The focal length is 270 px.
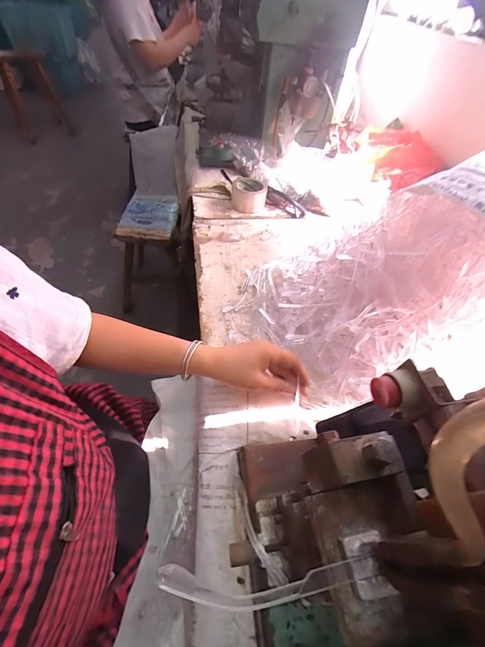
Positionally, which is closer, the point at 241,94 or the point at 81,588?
the point at 81,588

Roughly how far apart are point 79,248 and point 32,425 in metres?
2.262

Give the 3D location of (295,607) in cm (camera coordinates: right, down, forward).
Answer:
(5.5, 29.4, 28.3)

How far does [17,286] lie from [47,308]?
0.126 feet

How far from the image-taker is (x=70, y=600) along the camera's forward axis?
0.232 m

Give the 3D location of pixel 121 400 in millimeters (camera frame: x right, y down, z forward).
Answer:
(-233, 148, 526)

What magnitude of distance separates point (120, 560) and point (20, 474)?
0.734ft

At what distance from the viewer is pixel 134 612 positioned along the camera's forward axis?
0.362 meters

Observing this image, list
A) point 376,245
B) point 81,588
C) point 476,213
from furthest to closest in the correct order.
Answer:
point 376,245
point 476,213
point 81,588

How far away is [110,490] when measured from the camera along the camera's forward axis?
0.308 metres

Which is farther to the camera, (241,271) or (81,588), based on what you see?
(241,271)

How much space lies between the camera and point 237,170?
97.2 cm

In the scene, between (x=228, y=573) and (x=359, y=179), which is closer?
(x=228, y=573)

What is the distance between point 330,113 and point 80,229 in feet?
6.536

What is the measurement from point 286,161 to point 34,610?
1.113m

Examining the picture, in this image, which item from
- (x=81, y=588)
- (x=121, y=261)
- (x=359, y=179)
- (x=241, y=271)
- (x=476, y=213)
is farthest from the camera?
(x=121, y=261)

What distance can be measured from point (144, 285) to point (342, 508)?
5.790 feet

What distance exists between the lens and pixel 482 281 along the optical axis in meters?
0.417

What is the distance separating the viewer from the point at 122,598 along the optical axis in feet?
1.084

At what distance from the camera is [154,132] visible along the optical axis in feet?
4.835

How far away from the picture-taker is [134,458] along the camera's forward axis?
414 millimetres

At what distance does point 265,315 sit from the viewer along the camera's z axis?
21.49 inches

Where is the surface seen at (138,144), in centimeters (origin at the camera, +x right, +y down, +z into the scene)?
(-59.8, -102.5, 156.8)
